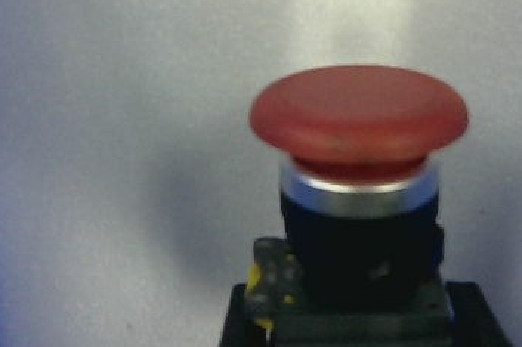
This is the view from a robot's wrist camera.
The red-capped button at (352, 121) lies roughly 6.0 cm from the fingertips.
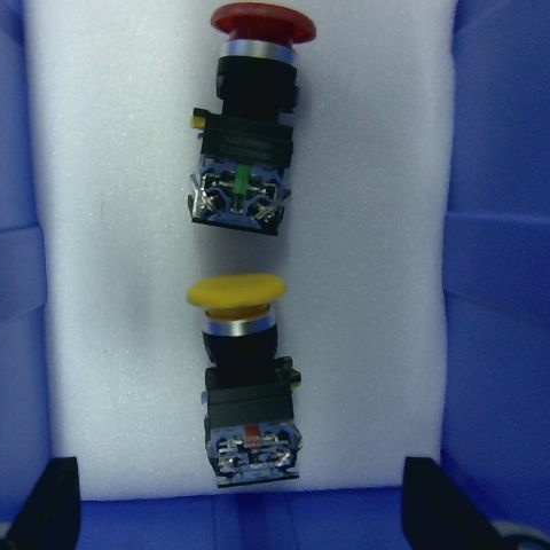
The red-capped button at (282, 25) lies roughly 14.2 cm from the fingertips.
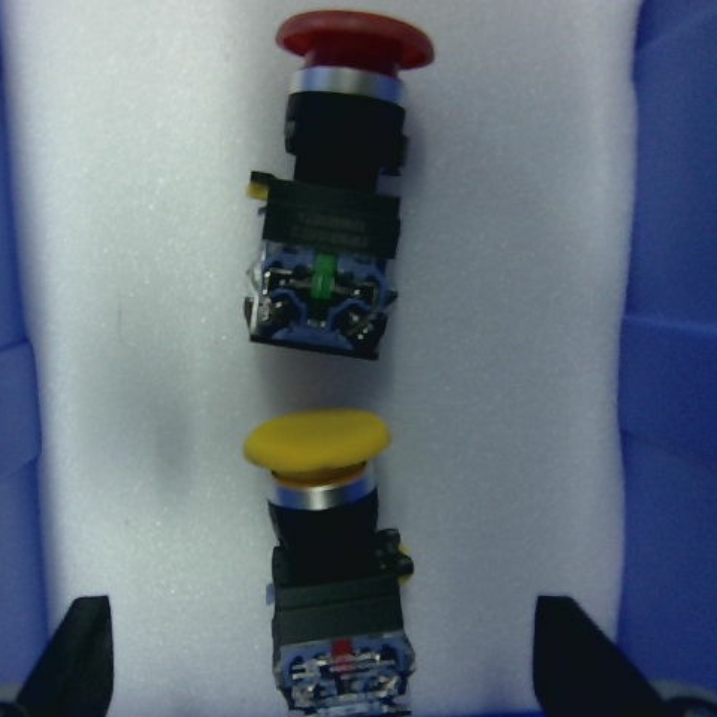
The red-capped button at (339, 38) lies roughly 13.0 cm from the fingertips.
